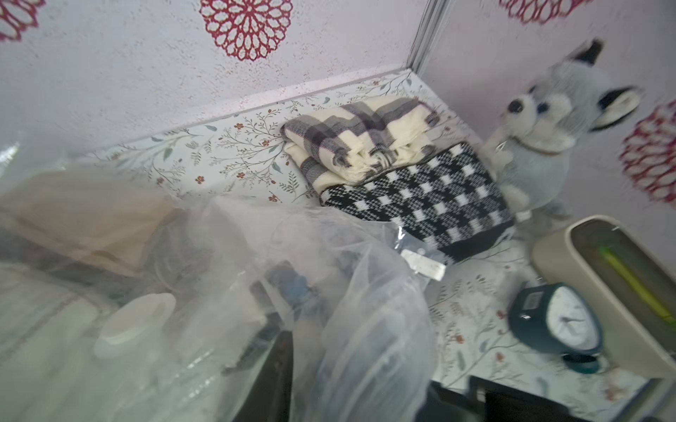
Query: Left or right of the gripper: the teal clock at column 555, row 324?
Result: right
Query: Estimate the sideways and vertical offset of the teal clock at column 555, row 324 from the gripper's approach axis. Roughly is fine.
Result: 29 centimeters right / 17 centimeters down
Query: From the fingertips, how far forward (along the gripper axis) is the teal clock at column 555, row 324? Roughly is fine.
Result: ~14 centimeters
